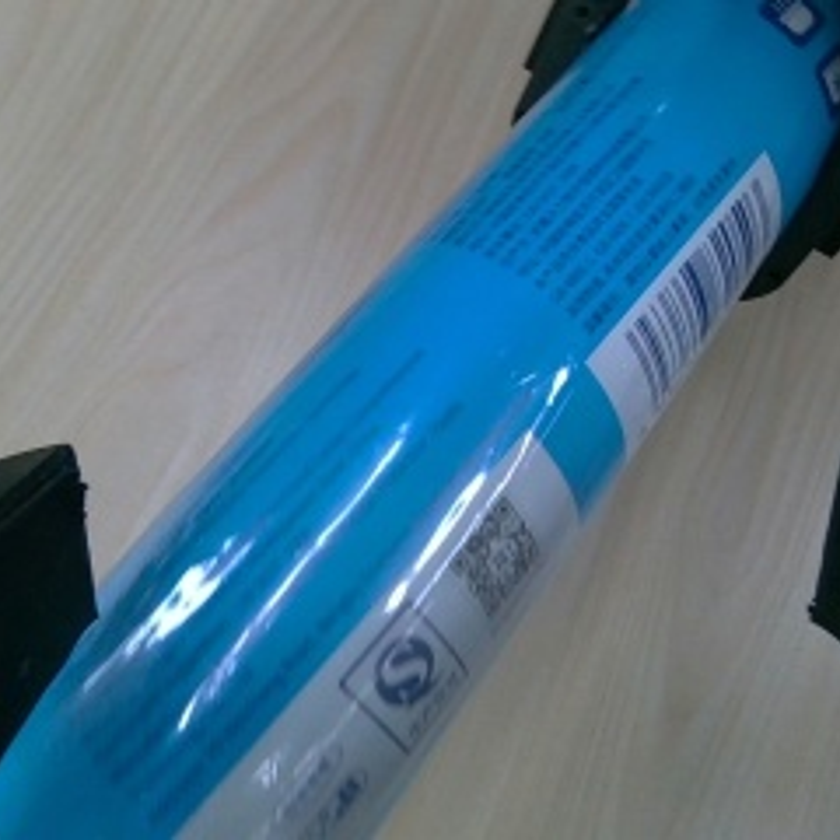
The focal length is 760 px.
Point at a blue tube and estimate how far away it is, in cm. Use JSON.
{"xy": [474, 456], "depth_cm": 11.3}
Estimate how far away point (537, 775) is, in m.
0.199
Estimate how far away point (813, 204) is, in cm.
15.8
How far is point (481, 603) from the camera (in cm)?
10.4
